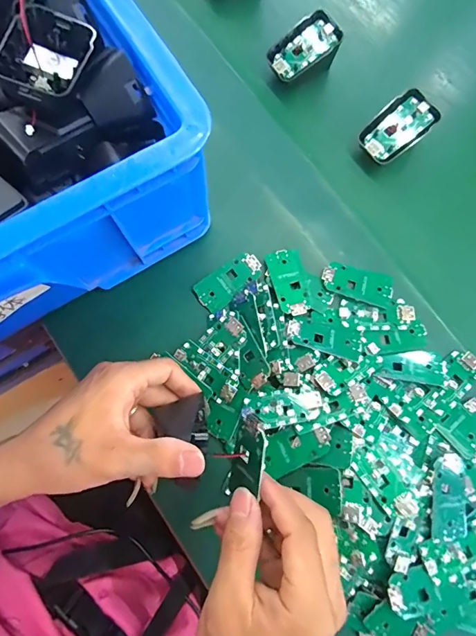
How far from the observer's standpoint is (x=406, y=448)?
0.319 meters

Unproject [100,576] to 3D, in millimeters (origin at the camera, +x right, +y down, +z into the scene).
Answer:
(-130, 245, 373)

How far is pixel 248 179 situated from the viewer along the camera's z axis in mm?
423

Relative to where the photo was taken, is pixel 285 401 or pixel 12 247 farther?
pixel 285 401

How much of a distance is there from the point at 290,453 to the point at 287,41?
39.4 cm

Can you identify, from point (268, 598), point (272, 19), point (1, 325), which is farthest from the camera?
point (272, 19)

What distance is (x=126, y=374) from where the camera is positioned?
0.264 m

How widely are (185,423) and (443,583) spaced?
22.8 centimetres

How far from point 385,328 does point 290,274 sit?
0.095m

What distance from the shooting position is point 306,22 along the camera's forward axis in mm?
391

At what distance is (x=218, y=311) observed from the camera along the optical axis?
1.176 ft

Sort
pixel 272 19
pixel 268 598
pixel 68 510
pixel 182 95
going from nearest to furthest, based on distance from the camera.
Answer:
pixel 268 598, pixel 182 95, pixel 68 510, pixel 272 19

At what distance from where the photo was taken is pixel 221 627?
0.211 metres

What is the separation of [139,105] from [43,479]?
0.813ft

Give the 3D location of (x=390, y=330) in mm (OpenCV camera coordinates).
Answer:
(135, 11, 348)

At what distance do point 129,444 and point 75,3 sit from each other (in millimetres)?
302

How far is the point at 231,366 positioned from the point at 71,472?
0.498 ft

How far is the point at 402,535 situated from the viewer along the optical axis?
11.70 inches

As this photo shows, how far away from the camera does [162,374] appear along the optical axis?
282mm

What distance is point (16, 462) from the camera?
0.781 ft

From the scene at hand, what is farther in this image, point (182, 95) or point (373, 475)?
point (373, 475)

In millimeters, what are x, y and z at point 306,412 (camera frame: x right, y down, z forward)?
(55, 76, 316)

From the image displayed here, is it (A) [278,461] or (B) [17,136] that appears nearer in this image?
(B) [17,136]
